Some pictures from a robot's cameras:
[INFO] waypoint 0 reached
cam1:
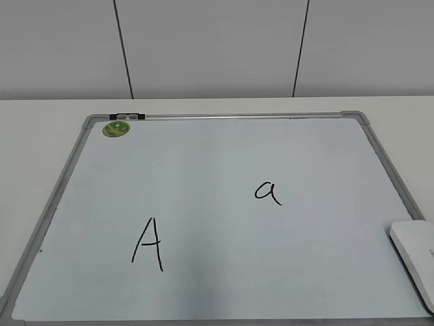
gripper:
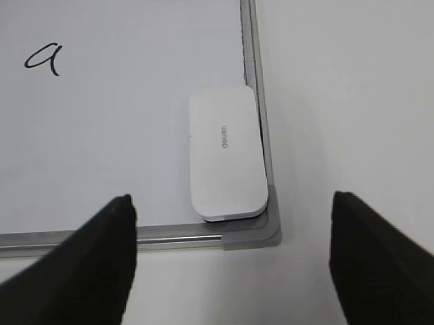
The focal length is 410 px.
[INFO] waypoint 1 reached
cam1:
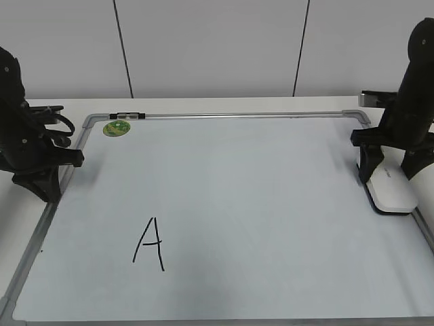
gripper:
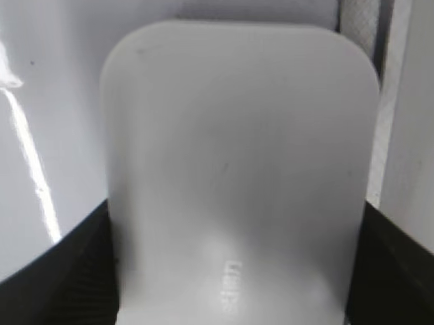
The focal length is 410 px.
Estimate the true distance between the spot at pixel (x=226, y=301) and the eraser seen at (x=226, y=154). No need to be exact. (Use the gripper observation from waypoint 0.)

12 cm

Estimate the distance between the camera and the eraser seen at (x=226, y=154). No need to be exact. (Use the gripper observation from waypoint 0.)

36 cm

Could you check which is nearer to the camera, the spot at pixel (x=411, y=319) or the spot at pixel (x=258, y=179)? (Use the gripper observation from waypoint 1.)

the spot at pixel (x=411, y=319)

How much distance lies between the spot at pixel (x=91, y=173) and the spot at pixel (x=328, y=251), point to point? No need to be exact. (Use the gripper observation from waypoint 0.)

22 cm

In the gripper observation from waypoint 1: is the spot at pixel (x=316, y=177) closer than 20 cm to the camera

yes

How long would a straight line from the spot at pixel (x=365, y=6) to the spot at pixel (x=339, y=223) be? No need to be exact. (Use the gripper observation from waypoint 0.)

44 cm

